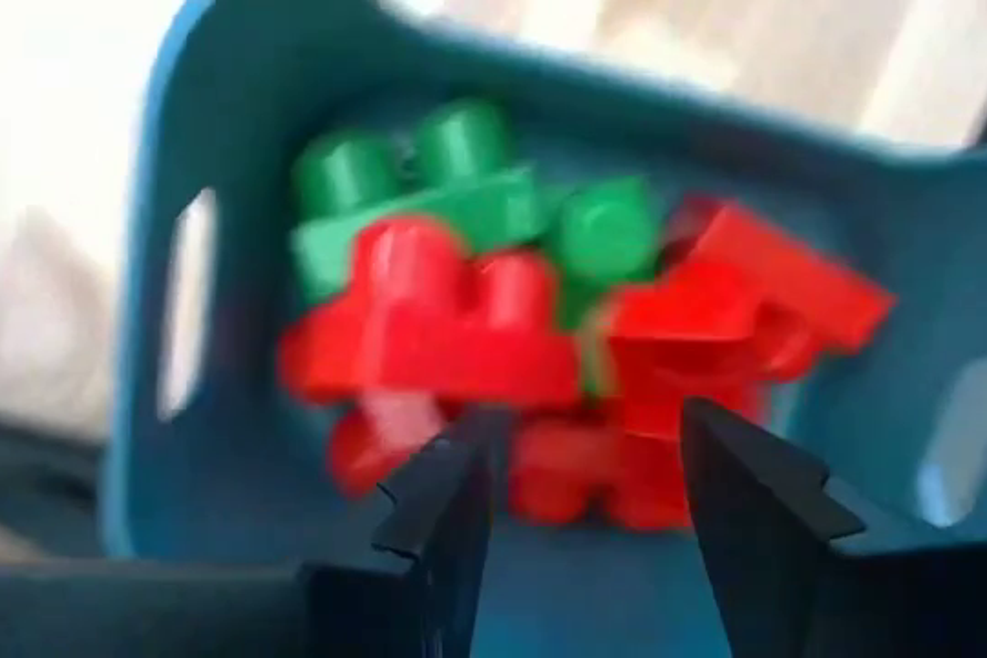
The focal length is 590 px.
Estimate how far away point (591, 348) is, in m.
0.157
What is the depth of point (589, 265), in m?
0.152
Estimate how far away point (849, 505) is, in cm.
6.6
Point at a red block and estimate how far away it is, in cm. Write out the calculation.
Location: (437, 322)
Edge pixels: (428, 394), (434, 222)
Size in the image = sqrt((434 - 428)^2 + (394 - 222)^2) = 172 px
True size: about 3.9 cm
Depth = focal length * true size / size in the image = 590 * 3.9 / 172 = 13.4 cm
